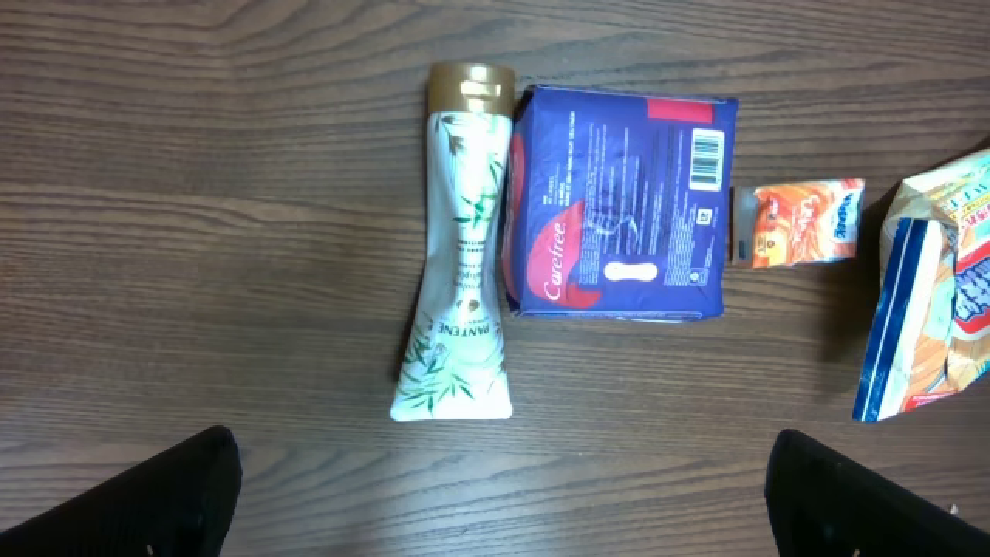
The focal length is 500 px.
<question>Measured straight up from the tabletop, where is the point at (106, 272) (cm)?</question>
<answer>0.0</answer>
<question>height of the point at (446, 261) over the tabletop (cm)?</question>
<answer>3.4</answer>
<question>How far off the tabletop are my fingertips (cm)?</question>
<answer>23.1</answer>
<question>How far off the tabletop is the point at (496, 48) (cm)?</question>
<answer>0.0</answer>
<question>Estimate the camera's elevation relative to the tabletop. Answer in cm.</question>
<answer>32.0</answer>
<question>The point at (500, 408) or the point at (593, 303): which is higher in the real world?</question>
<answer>point at (593, 303)</answer>
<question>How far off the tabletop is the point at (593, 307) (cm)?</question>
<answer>5.3</answer>
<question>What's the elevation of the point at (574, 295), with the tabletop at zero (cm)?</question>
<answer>5.4</answer>
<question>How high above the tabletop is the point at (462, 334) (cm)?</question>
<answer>4.3</answer>
